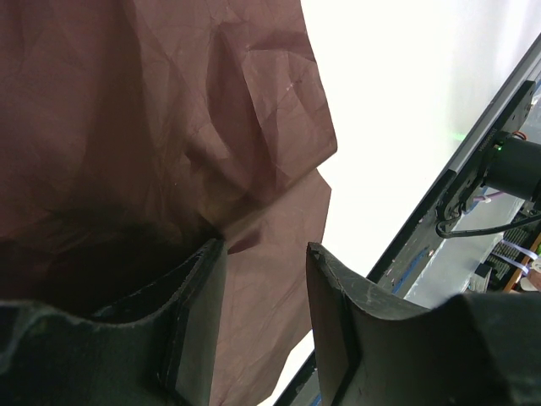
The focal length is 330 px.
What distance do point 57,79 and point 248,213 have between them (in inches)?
3.45

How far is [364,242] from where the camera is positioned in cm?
28.1

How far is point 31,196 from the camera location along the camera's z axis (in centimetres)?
8.8

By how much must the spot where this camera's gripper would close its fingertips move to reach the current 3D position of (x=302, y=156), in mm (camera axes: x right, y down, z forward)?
(18, -42, 10)

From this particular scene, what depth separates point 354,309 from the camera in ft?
0.227

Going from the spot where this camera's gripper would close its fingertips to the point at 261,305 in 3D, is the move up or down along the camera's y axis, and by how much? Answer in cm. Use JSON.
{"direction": "down", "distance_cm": 4.0}

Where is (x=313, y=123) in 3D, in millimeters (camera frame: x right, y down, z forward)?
(20, -39, 156)

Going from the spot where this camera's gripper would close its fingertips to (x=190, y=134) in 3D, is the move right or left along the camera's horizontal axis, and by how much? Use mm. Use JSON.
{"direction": "left", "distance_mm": 24}

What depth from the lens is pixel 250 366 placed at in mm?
209

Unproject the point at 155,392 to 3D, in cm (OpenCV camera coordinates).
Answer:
(-2.3, 3.8, 6.6)

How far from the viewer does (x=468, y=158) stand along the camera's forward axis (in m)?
0.367

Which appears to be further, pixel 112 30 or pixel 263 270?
pixel 263 270

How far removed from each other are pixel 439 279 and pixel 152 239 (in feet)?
1.769

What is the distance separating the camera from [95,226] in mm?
103

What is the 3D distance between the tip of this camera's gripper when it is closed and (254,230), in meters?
0.012

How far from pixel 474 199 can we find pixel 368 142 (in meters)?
0.314

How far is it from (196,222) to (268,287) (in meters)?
0.073

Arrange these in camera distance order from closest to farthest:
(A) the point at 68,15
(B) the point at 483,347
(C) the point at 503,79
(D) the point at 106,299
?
(B) the point at 483,347, (A) the point at 68,15, (D) the point at 106,299, (C) the point at 503,79

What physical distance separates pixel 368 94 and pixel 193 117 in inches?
4.75

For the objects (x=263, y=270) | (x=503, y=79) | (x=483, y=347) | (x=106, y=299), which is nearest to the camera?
(x=483, y=347)

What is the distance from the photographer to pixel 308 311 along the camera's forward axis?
9.59 inches

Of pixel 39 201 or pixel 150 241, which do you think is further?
pixel 150 241

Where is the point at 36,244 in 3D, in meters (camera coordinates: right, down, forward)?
(-0.067, 0.011, 0.094)

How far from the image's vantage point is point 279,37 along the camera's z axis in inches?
4.90

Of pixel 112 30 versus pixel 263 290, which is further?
pixel 263 290

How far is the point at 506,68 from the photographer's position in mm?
340

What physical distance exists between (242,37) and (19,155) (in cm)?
7.7
